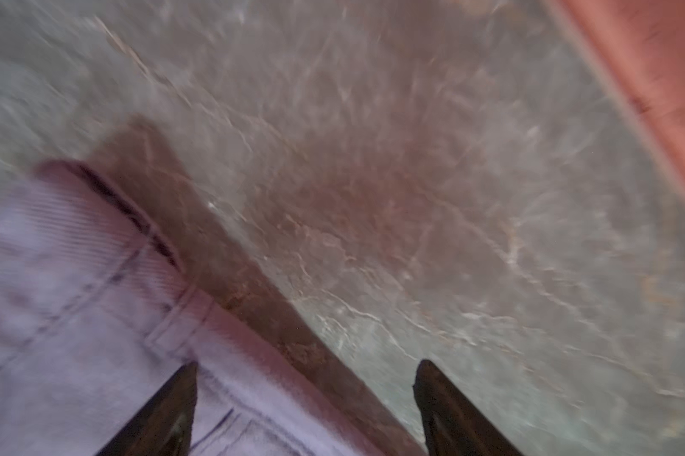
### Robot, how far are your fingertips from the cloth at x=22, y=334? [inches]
Approximately 3.7 in

